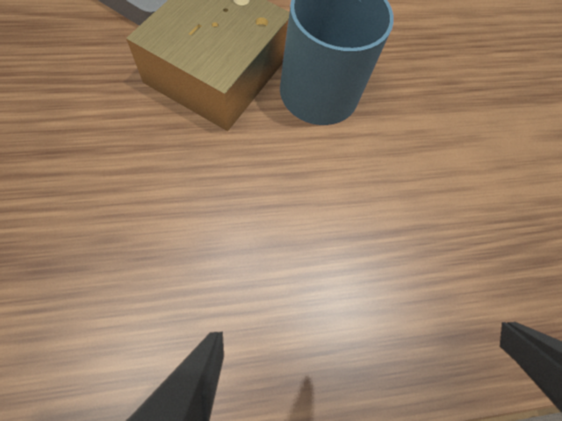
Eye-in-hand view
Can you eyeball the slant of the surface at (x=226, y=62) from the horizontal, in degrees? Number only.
0
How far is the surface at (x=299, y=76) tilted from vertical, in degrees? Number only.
0
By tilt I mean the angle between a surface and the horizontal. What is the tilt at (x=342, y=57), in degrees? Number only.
90
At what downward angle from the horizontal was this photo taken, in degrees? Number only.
68
